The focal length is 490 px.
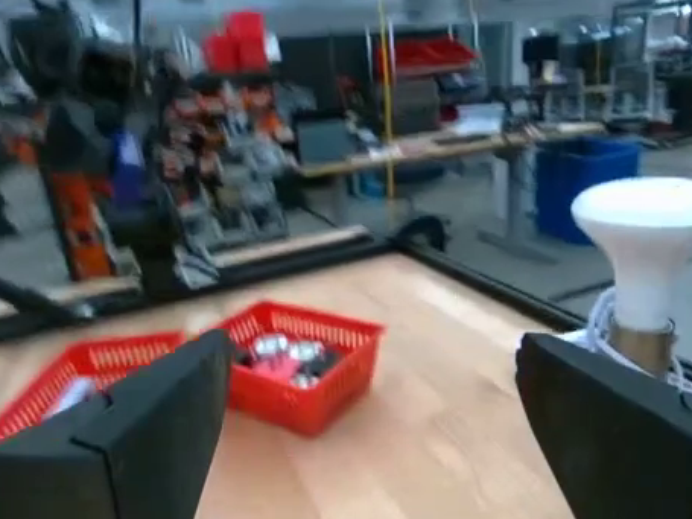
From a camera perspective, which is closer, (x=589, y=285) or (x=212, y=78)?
(x=212, y=78)

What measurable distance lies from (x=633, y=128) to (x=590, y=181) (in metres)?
2.84

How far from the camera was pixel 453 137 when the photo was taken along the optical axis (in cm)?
276.4

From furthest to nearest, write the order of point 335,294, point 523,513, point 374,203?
point 374,203 → point 335,294 → point 523,513

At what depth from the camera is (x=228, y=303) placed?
66.4 cm

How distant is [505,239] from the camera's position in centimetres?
323.6

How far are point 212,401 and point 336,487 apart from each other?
0.28 metres

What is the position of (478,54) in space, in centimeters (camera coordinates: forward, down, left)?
(518.9, -212.4, -136.3)

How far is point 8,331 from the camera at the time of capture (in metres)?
0.60

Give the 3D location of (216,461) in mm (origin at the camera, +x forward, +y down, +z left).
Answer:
(368, 154, 98)

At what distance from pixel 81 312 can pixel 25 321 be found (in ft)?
0.27

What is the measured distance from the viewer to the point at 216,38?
2089 mm

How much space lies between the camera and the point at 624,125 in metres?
5.22

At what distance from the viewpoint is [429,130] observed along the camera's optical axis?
313.3 cm

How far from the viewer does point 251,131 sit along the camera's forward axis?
2242mm

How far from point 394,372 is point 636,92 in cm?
574.5

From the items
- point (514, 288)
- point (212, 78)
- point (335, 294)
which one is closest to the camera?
point (514, 288)

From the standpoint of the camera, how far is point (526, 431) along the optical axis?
1.230ft

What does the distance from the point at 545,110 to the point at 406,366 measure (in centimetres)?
522.3

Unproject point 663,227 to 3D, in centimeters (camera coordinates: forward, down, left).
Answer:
(29.5, -1.8, -18.4)

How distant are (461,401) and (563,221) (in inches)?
120.87

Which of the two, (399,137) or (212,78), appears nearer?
(212,78)
